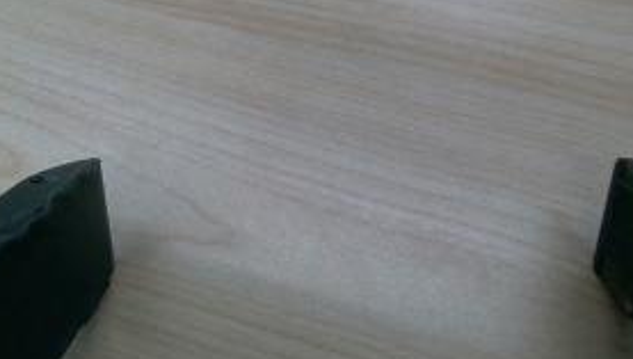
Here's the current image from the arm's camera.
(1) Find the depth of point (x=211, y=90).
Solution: 0.112 m
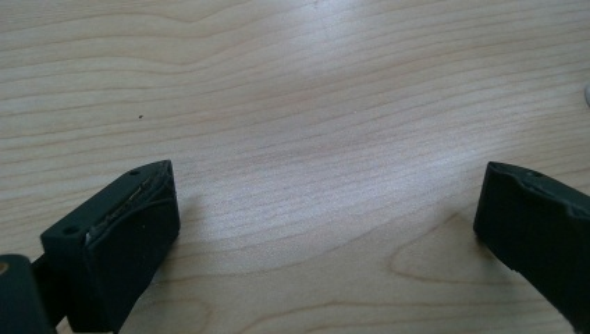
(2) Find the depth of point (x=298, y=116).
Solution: 0.114 m
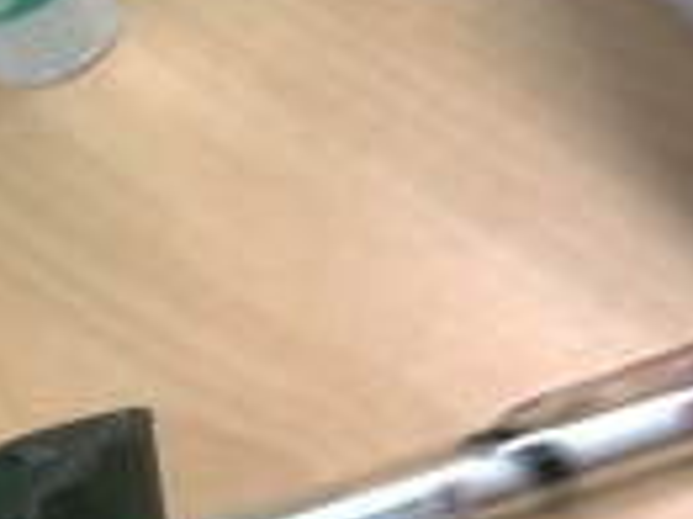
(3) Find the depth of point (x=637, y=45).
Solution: 0.188 m
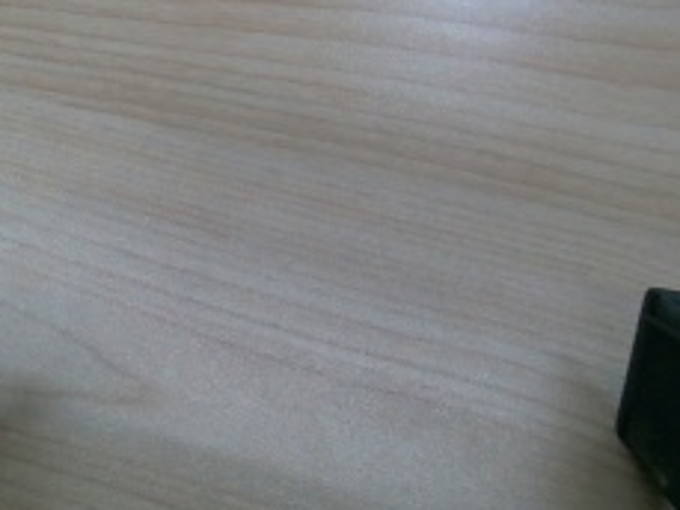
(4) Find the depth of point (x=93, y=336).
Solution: 0.098 m
